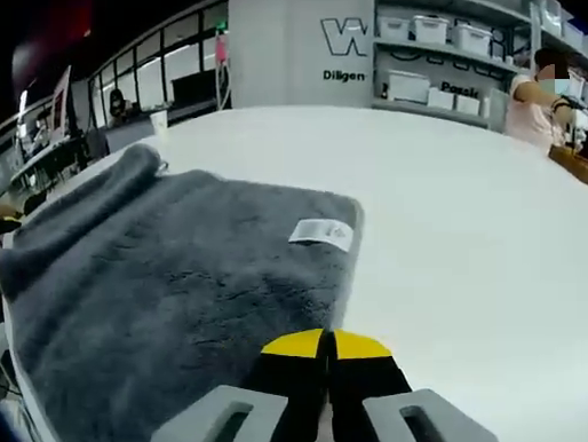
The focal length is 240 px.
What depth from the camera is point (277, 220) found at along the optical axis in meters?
0.219

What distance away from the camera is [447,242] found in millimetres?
182

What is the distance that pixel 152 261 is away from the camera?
0.586 ft

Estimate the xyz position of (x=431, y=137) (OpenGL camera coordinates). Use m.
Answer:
(0.334, 0.206, -0.496)

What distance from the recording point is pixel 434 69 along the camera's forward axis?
182.9 centimetres

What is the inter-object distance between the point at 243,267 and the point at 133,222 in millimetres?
163

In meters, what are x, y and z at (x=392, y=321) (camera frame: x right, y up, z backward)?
(0.058, -0.061, -0.128)

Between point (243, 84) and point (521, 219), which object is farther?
point (243, 84)

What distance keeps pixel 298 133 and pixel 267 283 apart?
1.457ft

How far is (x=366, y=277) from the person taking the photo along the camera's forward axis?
6.33 inches

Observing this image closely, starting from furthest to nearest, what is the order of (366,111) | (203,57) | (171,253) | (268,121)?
1. (203,57)
2. (366,111)
3. (268,121)
4. (171,253)

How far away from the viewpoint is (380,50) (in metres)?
1.946

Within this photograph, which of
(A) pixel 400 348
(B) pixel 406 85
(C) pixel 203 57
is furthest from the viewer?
(C) pixel 203 57

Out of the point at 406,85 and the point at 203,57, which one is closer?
the point at 406,85

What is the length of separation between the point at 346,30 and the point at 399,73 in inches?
34.04

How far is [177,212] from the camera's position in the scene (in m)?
0.245

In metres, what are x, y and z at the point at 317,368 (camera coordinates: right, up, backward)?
(0.007, -0.053, -0.075)

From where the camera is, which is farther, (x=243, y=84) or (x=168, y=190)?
(x=243, y=84)

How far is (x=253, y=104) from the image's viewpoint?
257.7cm

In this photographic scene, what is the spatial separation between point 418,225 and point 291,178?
0.172 m

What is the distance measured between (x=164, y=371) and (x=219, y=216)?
156 mm

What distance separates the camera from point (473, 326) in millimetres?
110

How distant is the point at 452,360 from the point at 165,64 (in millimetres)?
4898
